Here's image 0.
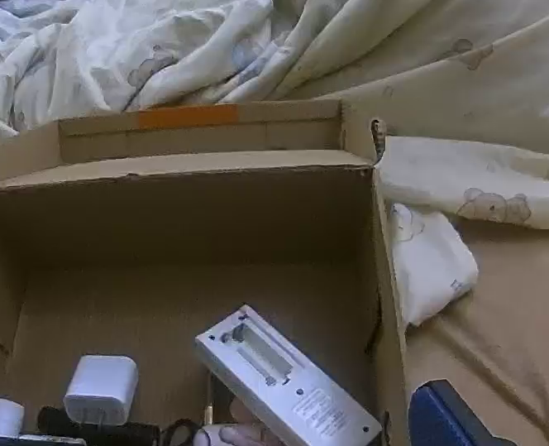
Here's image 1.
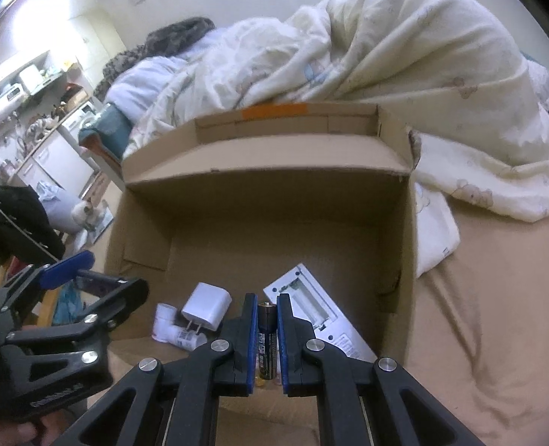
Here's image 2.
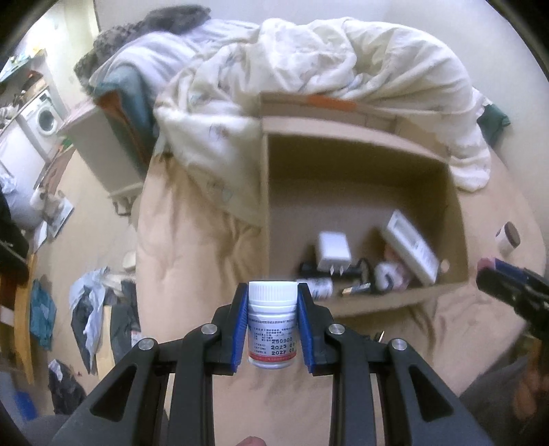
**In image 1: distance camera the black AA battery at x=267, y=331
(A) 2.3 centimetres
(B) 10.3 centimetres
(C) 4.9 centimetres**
B

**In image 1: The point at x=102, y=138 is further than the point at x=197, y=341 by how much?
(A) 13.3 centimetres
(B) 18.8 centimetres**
B

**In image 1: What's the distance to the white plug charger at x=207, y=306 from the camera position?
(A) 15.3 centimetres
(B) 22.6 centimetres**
B

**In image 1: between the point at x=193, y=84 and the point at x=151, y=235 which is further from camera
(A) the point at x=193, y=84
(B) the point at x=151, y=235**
A

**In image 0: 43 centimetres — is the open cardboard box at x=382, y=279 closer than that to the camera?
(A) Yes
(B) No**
A

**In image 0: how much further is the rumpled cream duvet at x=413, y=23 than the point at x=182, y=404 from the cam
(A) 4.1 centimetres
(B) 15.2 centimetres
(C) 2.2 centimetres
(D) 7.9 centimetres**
B

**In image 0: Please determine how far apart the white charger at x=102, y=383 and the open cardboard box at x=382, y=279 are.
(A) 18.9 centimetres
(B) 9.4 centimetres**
A

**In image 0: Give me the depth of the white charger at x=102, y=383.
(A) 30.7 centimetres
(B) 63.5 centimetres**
A

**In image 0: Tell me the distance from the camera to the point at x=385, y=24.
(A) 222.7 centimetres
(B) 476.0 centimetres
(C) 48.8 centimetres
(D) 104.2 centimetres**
C

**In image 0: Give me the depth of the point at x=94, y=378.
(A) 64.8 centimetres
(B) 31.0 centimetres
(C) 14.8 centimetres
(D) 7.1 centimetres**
B

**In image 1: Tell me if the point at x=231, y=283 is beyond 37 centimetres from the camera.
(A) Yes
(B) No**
B

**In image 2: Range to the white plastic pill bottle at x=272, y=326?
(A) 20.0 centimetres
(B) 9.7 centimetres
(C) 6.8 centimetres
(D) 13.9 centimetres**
B

